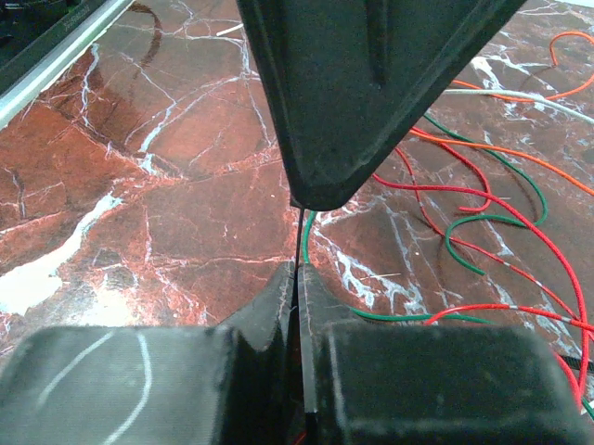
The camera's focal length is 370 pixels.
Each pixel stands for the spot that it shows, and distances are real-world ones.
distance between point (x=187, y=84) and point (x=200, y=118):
35 millimetres
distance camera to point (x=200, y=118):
213 millimetres
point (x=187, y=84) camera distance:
231 millimetres
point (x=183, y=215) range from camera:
169 millimetres
